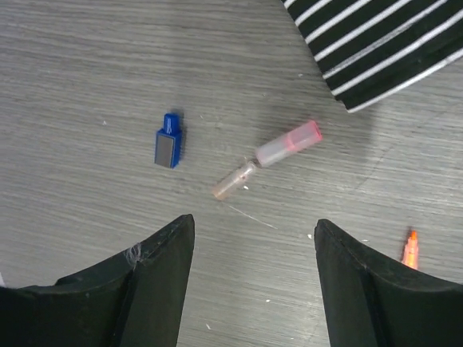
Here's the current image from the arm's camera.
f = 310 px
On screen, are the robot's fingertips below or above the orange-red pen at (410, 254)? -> Above
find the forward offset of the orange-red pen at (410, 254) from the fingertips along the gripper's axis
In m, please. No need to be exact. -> Approximately 0.01 m
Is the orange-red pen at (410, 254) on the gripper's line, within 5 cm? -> No
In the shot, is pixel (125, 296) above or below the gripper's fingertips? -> Below
